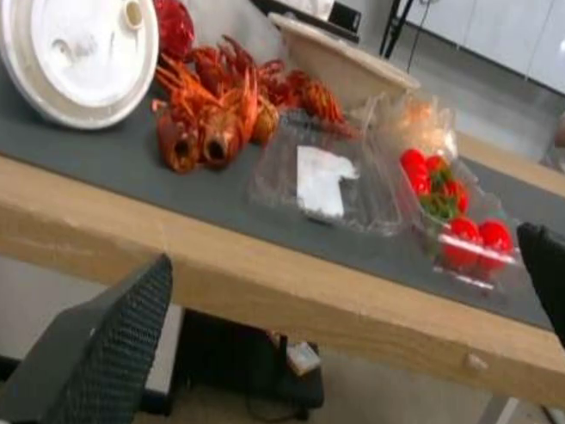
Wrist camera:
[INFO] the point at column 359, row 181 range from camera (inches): 13.3
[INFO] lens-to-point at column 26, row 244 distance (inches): 7.5
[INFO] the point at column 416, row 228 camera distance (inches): 10.0
